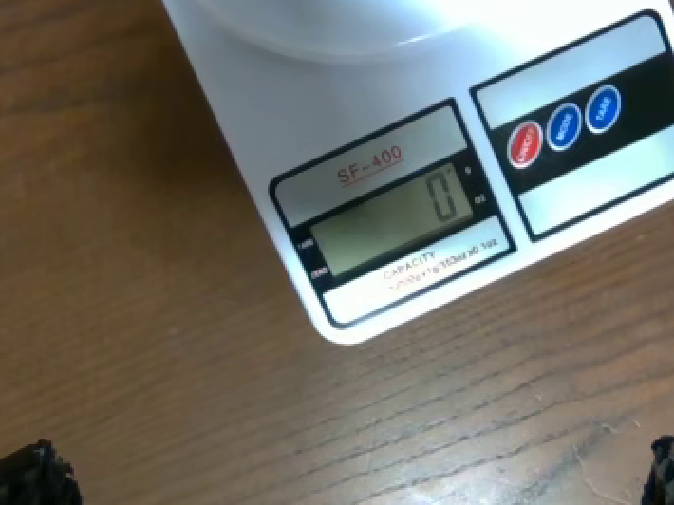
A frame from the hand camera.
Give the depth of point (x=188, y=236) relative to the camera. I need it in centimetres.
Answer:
22.6 centimetres.
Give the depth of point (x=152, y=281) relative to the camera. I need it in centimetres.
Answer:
22.6 centimetres.
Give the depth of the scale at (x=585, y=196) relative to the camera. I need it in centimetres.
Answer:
20.6 centimetres.
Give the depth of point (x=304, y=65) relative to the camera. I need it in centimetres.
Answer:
20.2 centimetres.
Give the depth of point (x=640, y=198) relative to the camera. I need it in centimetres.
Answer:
20.6 centimetres.
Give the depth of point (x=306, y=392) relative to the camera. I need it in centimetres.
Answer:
22.3 centimetres.
